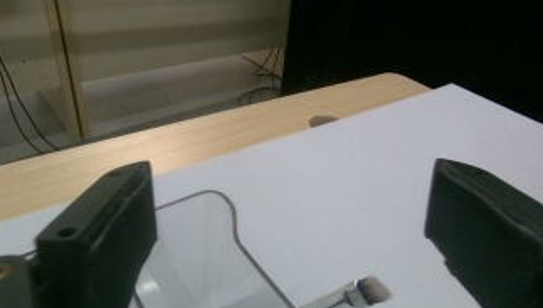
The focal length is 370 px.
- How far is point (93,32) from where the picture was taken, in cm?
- 124.1 cm.
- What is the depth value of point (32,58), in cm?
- 114.1 cm.
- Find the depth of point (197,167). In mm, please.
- 318 mm.
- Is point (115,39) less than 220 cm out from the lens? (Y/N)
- Y.
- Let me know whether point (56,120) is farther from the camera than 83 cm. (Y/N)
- Y.
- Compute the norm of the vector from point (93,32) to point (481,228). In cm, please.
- 141.0 cm.
